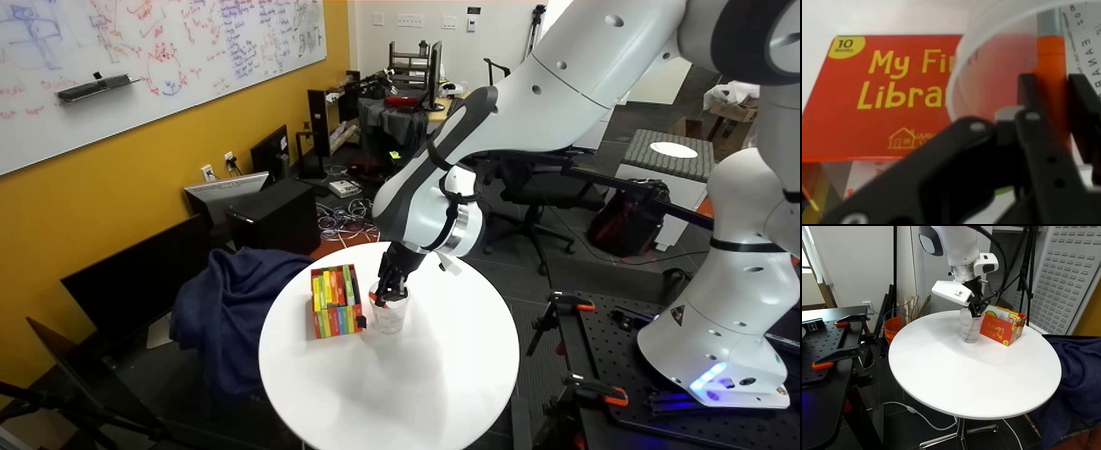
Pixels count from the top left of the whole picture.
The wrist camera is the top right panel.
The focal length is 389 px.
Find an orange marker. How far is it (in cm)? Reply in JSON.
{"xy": [1051, 53], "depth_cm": 16.5}
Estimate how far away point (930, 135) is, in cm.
20.4
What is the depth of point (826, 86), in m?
0.23
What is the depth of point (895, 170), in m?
0.10
